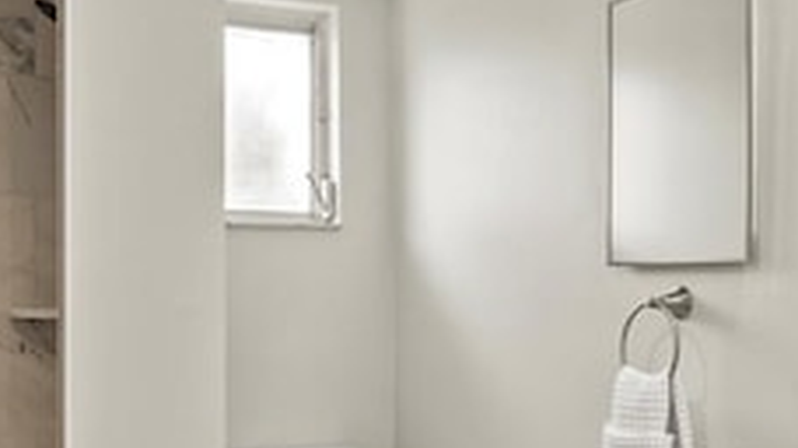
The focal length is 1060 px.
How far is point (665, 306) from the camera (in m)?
2.018
